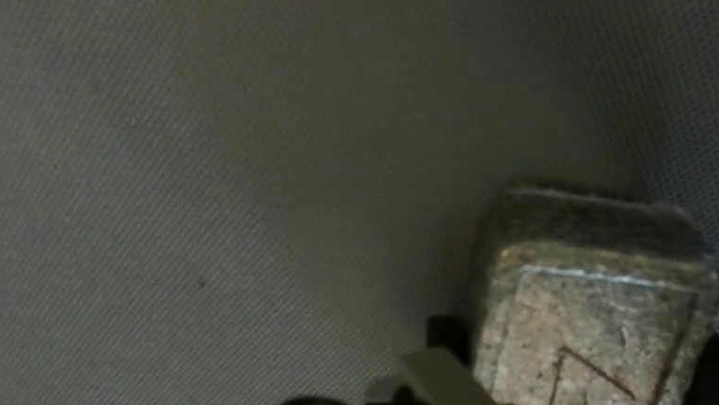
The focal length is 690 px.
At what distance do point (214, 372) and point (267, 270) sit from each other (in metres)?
0.042

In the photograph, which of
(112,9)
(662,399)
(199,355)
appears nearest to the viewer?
(662,399)

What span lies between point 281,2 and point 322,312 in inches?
3.19

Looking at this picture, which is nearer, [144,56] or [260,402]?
[144,56]

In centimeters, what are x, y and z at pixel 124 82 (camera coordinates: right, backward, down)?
(-5.4, -17.1, -2.8)

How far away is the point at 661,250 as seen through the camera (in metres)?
0.132

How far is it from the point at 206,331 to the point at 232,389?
0.022 m

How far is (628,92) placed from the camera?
14.8cm

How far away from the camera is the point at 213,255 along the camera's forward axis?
18.8 centimetres

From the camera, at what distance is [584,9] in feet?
0.470

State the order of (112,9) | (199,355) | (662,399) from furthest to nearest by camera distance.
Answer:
(199,355), (112,9), (662,399)

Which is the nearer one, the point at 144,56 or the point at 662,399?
the point at 662,399

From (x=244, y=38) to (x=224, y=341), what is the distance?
0.285ft

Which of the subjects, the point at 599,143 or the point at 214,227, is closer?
the point at 599,143

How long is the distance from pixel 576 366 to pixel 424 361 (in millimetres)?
36

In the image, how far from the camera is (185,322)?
20.0cm

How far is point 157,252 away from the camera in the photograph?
191mm

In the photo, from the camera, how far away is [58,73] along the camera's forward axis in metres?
0.173

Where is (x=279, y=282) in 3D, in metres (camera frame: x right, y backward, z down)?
(-0.021, -0.188, 0.022)

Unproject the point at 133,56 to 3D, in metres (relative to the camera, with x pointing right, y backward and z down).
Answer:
(-0.051, -0.168, -0.033)

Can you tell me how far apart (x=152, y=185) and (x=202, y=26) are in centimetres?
4.4

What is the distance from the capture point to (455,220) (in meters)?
0.170

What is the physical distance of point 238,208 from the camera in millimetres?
180
